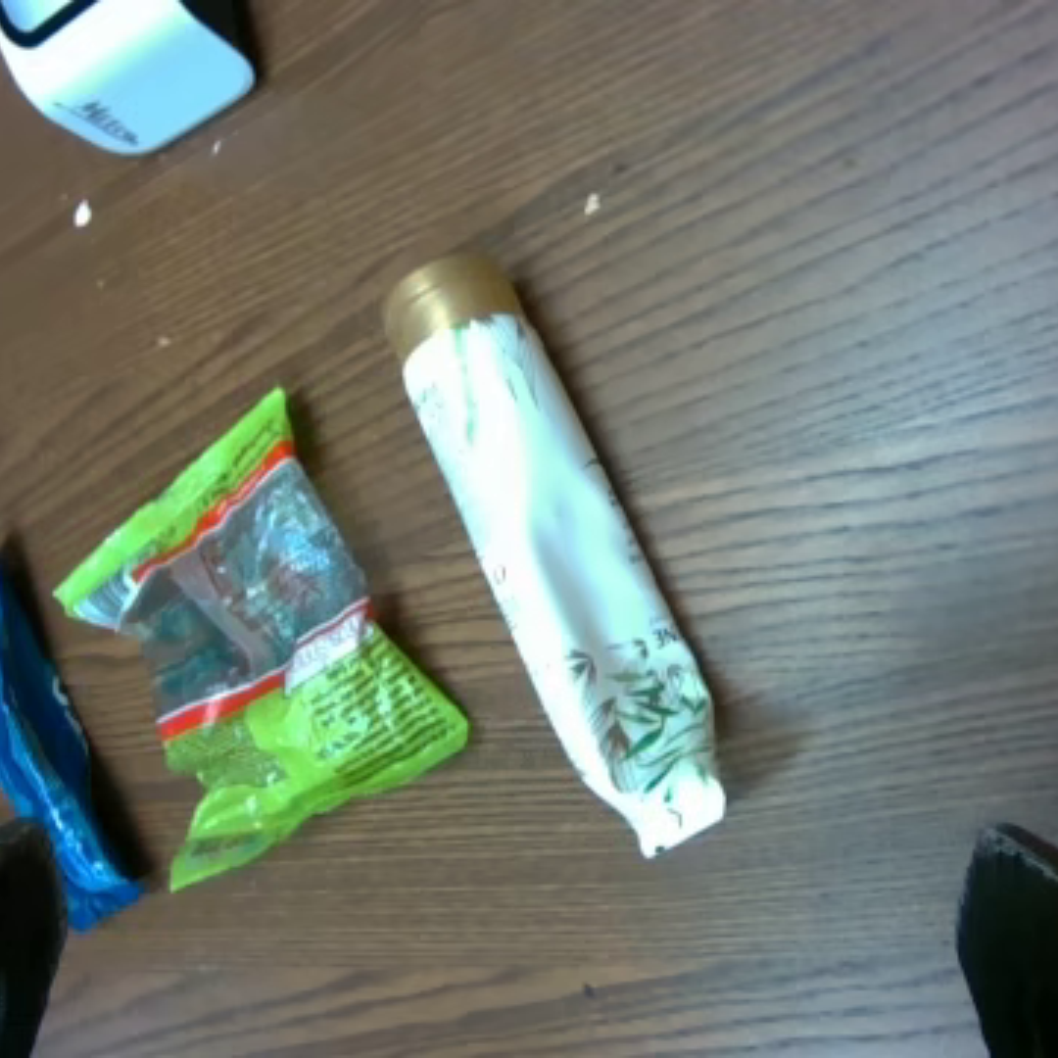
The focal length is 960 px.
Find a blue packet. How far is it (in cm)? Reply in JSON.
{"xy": [27, 730], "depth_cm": 45.1}
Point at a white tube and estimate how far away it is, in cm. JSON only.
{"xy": [609, 659], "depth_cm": 30.0}
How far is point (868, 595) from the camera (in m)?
0.30
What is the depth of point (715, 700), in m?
0.33
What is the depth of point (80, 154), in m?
0.47
